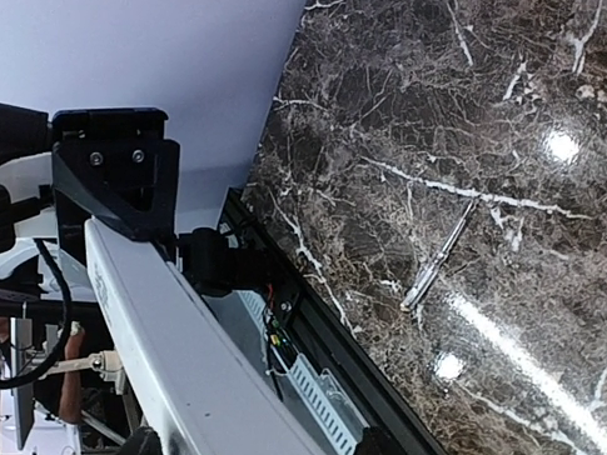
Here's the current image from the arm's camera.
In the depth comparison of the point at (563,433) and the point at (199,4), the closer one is the point at (563,433).
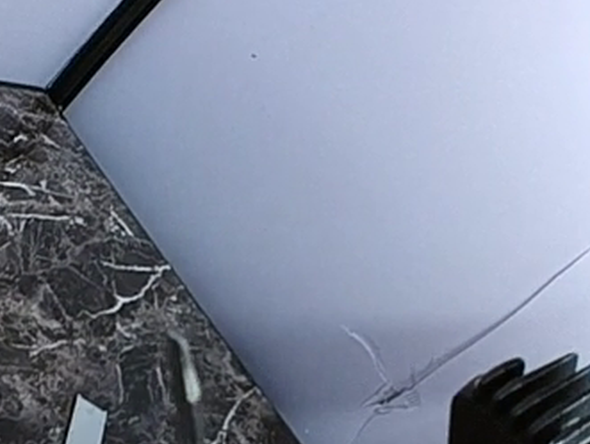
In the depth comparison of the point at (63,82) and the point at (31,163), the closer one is the point at (31,163).
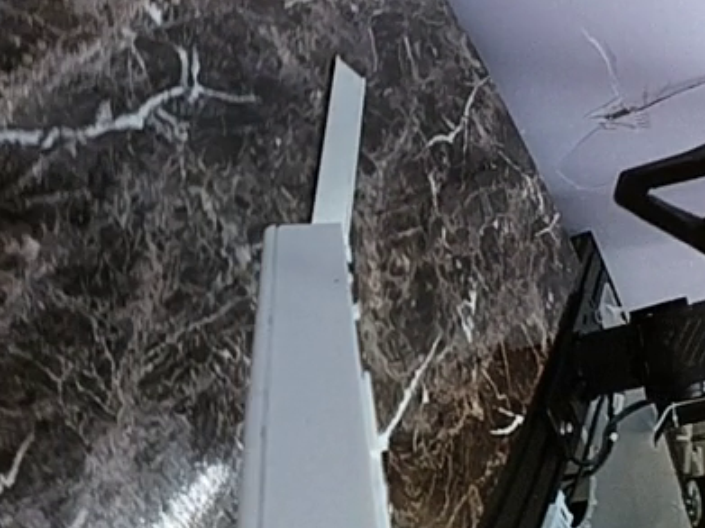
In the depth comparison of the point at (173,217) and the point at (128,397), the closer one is the point at (128,397).
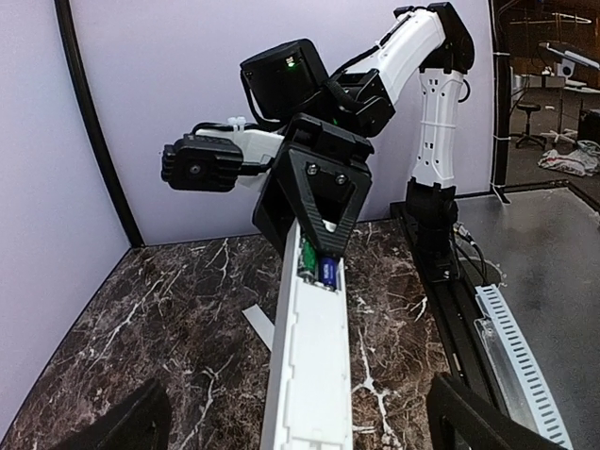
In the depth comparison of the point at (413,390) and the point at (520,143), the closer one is the point at (413,390).
